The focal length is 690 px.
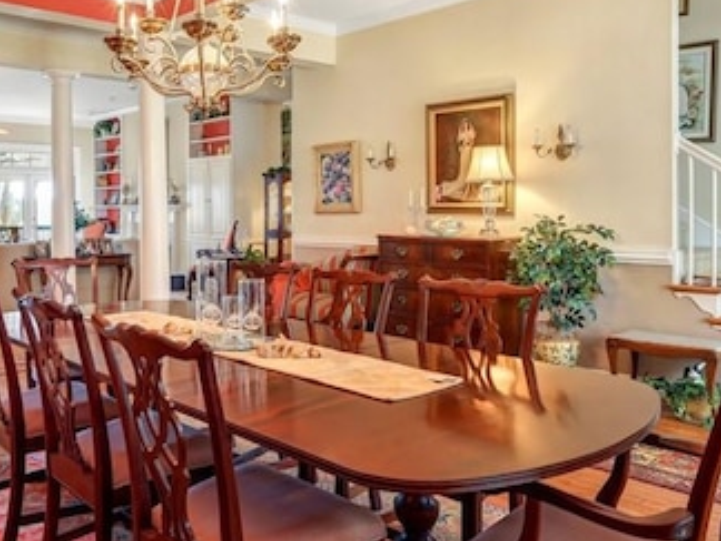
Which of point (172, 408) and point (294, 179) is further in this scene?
point (294, 179)

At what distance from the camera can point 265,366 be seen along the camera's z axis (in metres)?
2.18

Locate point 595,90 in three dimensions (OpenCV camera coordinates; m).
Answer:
(1.49, -1.19, 4.72)

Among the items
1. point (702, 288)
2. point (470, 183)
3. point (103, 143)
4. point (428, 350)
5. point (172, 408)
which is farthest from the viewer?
point (103, 143)

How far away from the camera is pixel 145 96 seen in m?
4.91

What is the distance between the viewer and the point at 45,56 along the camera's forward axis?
18.2ft

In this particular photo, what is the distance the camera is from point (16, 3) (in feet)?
12.8

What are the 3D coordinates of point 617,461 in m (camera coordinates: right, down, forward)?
(0.67, 0.50, 2.05)

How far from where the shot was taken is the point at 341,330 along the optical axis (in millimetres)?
2825

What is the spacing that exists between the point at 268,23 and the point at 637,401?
444 cm

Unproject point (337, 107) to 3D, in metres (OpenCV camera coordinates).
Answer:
(-0.24, -1.53, 6.40)

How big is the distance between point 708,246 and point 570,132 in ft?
4.34

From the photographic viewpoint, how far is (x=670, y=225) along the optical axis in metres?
4.54

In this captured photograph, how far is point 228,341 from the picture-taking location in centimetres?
242

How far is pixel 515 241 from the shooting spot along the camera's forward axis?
191 inches

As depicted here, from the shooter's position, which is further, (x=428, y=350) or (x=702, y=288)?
(x=702, y=288)

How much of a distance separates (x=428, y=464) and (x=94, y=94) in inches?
368

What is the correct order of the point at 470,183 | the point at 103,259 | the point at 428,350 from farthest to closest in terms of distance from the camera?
the point at 470,183 → the point at 103,259 → the point at 428,350

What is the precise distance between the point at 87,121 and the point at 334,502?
468 inches

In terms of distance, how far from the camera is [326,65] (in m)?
6.29

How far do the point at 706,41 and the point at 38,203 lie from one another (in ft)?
36.3

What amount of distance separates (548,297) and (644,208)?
0.80 m
